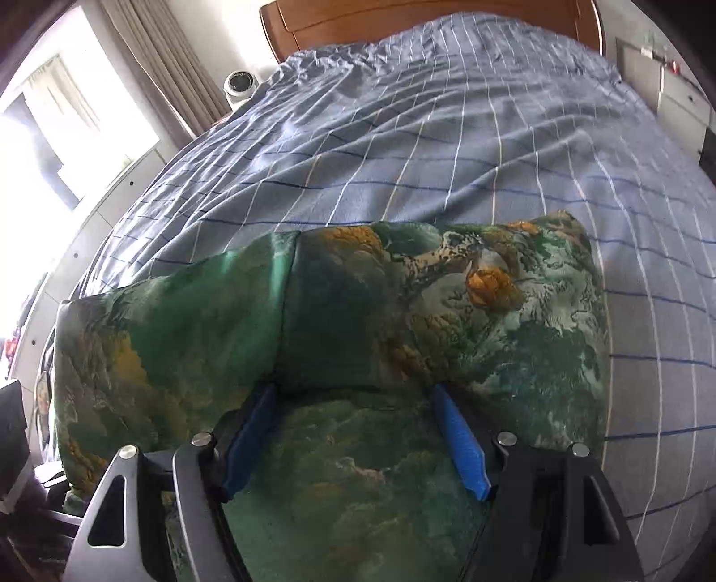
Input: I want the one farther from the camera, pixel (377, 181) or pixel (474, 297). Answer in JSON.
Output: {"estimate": "pixel (377, 181)"}
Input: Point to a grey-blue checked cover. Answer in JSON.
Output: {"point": [447, 148]}
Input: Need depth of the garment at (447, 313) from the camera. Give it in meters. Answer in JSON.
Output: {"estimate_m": 0.108}
